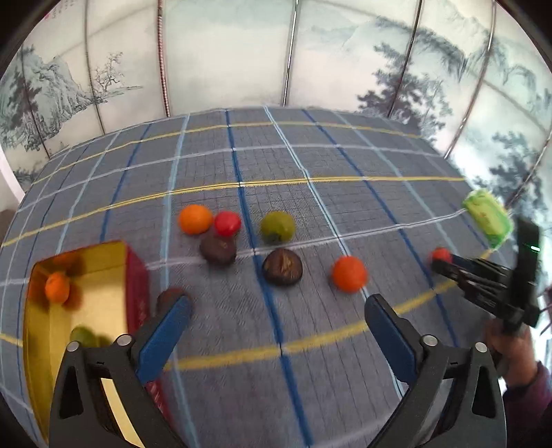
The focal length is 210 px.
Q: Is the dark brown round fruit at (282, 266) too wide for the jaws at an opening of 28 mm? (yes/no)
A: Yes.
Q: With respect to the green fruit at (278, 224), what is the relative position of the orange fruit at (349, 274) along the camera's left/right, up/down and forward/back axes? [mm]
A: 68 right, 48 down, 29 back
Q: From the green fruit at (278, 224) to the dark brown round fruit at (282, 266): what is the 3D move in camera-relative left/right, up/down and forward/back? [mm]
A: 3 right, 41 down, 23 back
